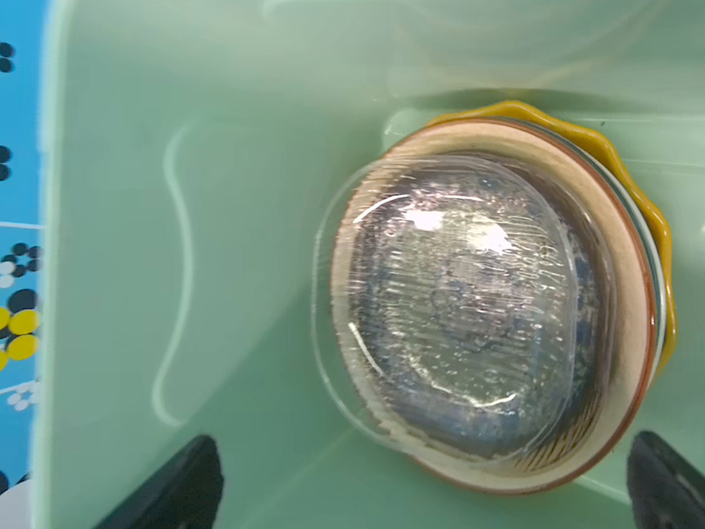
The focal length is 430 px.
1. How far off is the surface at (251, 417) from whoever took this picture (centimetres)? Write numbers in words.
twenty-six centimetres
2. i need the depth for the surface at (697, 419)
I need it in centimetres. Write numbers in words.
twenty-one centimetres
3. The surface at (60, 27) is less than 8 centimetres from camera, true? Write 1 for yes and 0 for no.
0
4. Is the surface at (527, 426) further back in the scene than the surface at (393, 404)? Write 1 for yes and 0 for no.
0
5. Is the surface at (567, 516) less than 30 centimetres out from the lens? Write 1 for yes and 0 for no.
1
